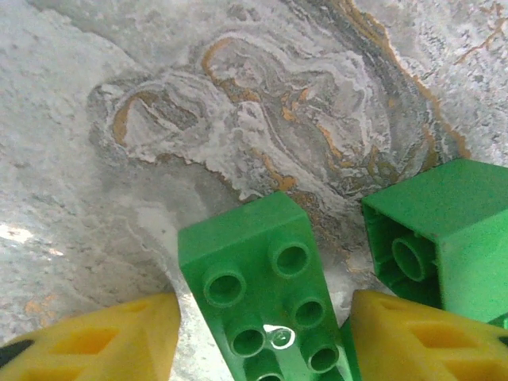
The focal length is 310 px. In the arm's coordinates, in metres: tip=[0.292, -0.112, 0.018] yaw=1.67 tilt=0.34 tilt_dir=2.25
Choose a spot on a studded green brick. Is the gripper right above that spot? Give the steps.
Studded green brick: pixel (258, 286)
Spot straight below the gripper: (262, 308)
Gap right in the image ≈ -0.005 m
Gap up in the image ≈ 0.017 m
Image right, in the arm's axes = (cos(yaw), sin(yaw)) = (cos(1.67), sin(1.67)) = (-0.099, 0.995)
Image up, in the arm's axes = (-sin(yaw), cos(yaw)) = (-0.995, -0.099)
Move = gap right · image right + gap up · image up = -0.005 · (-0.099, 0.995) + 0.017 · (-0.995, -0.099) = (-0.016, -0.007) m
Goal = tip + move = (0.292, -0.112) + (-0.016, -0.007) = (0.276, -0.119) m
Distance to move = √((-0.016)² + (-0.007)²) = 0.017 m
Lined up (within 0.02 m)? 0.017 < 0.02, so yes
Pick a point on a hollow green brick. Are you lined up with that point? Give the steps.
Hollow green brick: pixel (452, 230)
Spot straight below the gripper: (262, 308)
Gap right in the image ≈ 0.037 m
Gap up in the image ≈ 0.030 m
Image right, in the arm's axes = (cos(yaw), sin(yaw)) = (cos(1.67), sin(1.67)) = (-0.099, 0.995)
Image up, in the arm's axes = (-sin(yaw), cos(yaw)) = (-0.995, -0.099)
Move = gap right · image right + gap up · image up = 0.037 · (-0.099, 0.995) + 0.030 · (-0.995, -0.099) = (-0.034, 0.034) m
Goal = tip + move = (0.292, -0.112) + (-0.034, 0.034) = (0.258, -0.078) m
Distance to move = √((-0.034)² + 0.034²) = 0.048 m
Lined up (within 0.02 m)? 0.048 ≥ 0.02, so no
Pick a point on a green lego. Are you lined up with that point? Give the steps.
Green lego: pixel (254, 270)
Spot straight below the gripper: (262, 308)
Gap right in the image ≈ -0.006 m
Gap up in the image ≈ 0.021 m
Image right, in the arm's axes = (cos(yaw), sin(yaw)) = (cos(1.67), sin(1.67)) = (-0.099, 0.995)
Image up, in the arm's axes = (-sin(yaw), cos(yaw)) = (-0.995, -0.099)
Move = gap right · image right + gap up · image up = -0.006 · (-0.099, 0.995) + 0.021 · (-0.995, -0.099) = (-0.020, -0.008) m
Goal = tip + move = (0.292, -0.112) + (-0.020, -0.008) = (0.272, -0.120) m
Distance to move = √((-0.020)² + (-0.008)²) = 0.022 m
Lined up (within 0.02 m)? 0.022 ≥ 0.02, so no
